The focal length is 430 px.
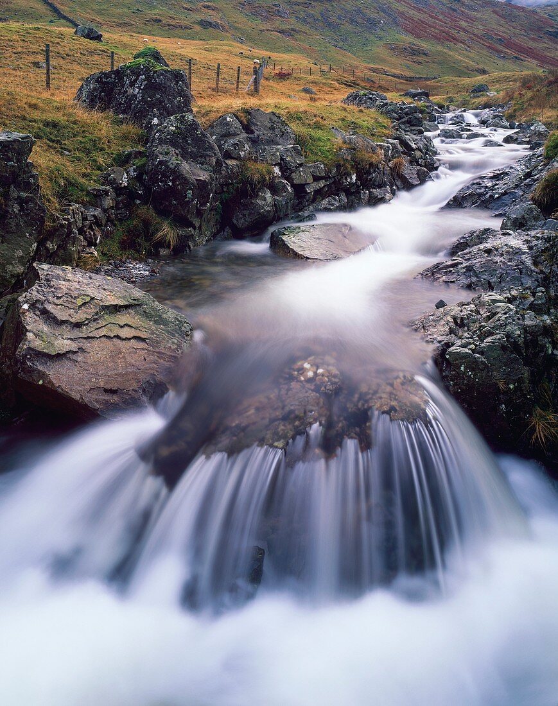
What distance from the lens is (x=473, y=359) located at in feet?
21.9

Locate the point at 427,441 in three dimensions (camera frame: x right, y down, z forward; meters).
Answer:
(2.14, 1.28, 6.20)

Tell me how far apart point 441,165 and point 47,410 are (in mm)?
22433

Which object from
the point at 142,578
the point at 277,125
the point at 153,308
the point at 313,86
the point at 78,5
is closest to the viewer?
the point at 142,578

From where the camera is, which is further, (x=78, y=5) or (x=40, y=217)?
(x=78, y=5)

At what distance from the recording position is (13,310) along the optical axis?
21.8 ft

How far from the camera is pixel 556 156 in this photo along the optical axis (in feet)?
48.8

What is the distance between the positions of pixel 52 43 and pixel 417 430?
43.7 meters

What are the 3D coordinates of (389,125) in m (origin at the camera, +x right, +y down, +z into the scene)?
(6.12, -12.61, 23.83)

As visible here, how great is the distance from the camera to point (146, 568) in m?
5.19

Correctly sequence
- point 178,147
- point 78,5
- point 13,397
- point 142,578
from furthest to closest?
1. point 78,5
2. point 178,147
3. point 13,397
4. point 142,578

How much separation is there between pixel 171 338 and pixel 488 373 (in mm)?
5245

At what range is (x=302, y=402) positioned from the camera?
646 centimetres

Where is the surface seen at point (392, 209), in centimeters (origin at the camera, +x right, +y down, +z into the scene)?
(451, -573, 1719)

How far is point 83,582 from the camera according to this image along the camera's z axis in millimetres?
5031

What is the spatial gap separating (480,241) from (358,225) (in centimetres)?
433

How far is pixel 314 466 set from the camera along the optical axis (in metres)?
5.83

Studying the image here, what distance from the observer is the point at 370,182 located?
1741 centimetres

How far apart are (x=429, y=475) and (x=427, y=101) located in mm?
49168

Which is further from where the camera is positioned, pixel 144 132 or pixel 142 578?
pixel 144 132

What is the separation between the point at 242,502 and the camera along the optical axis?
18.6ft

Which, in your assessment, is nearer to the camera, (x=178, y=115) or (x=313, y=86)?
(x=178, y=115)

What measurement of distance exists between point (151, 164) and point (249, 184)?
312 cm
